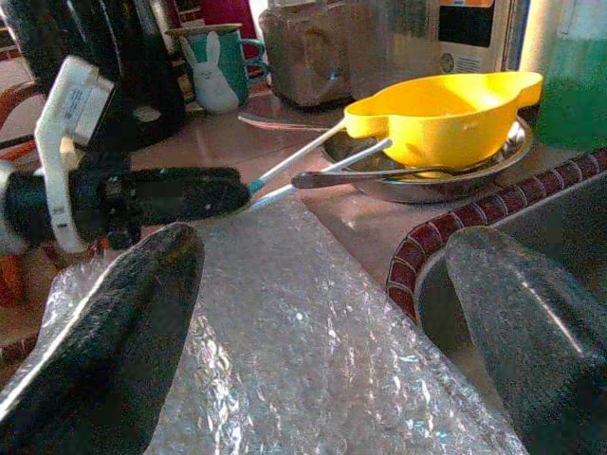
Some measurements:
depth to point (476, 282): 8 centimetres
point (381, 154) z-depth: 29 centimetres
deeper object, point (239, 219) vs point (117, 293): Point (239, 219)
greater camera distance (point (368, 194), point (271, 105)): Point (271, 105)
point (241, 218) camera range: 27 centimetres
